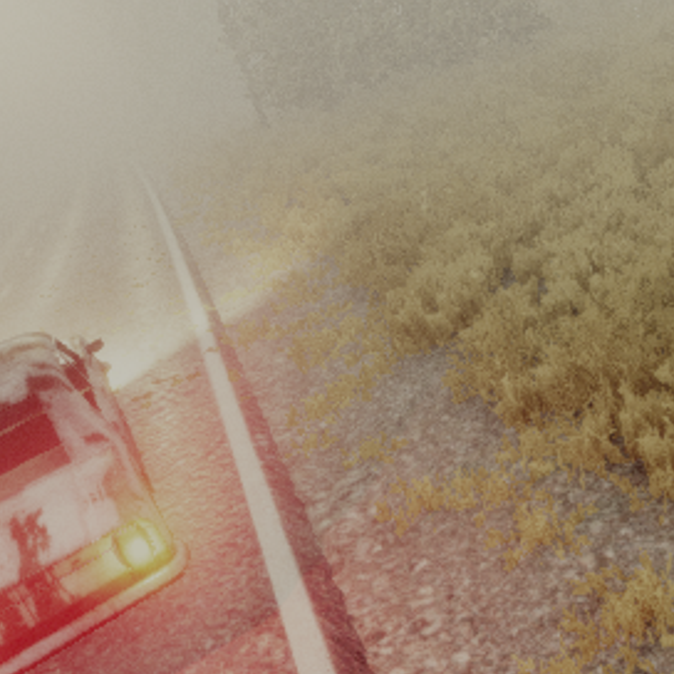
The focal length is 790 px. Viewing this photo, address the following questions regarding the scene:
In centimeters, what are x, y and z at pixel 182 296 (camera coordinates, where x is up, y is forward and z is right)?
(61, 1179, -220)

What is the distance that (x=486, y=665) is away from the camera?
3688mm

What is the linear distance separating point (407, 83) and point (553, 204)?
18.5 meters

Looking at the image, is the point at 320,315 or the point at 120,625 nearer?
the point at 120,625

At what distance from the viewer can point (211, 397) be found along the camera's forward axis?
7700 millimetres

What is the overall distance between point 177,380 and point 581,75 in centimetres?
1115

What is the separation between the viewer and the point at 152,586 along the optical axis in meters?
4.07

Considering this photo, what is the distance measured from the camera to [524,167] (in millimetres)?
11048

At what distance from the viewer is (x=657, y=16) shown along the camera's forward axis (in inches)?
707

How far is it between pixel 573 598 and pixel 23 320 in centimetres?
1219

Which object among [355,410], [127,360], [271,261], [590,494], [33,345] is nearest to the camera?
[590,494]

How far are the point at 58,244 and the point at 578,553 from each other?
65.6ft

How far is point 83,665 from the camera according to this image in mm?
4625

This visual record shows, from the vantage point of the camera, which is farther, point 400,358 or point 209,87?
point 209,87

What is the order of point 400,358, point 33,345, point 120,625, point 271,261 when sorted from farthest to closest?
1. point 271,261
2. point 400,358
3. point 33,345
4. point 120,625

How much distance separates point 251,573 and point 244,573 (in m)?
0.06

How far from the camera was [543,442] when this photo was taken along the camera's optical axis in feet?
16.5

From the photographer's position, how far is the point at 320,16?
25.4m

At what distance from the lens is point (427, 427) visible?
19.3 feet

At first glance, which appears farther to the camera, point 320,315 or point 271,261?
point 271,261

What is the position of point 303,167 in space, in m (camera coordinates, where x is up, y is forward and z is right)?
(4.06, 18.99, -0.72)

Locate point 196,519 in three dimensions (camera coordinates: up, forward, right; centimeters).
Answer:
(-127, 567, -95)

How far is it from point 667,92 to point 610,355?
6.82m
